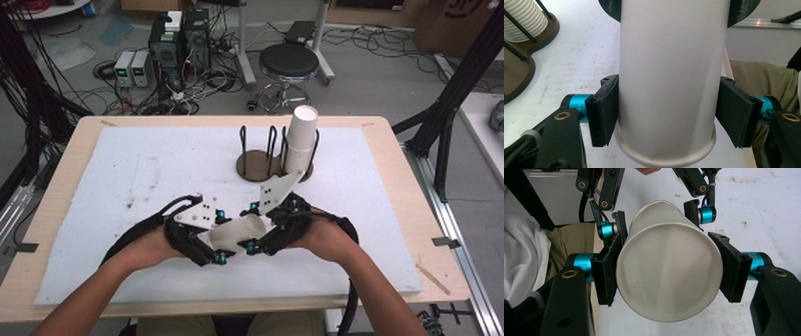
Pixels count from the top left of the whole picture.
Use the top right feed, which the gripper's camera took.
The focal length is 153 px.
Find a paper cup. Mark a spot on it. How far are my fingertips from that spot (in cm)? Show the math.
Where the fingertips would meet: pixel (665, 94), depth ≈ 11.4 cm
Paper cup: pixel (668, 76), depth ≈ 7.2 cm
Ahead = object depth - fingertip depth = 7.2 - 11.4 = -4.2 cm
Right of the fingertips ≈ -0.2 cm
Down from the fingertips ≈ -1.1 cm
Straight-line distance = sqrt(ahead^2 + right^2 + down^2) = sqrt((-4.2)^2 + (-0.2)^2 + (-1.1)^2) = 4.3 cm
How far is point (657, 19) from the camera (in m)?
0.07
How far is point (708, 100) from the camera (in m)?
0.08
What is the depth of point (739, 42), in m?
1.01
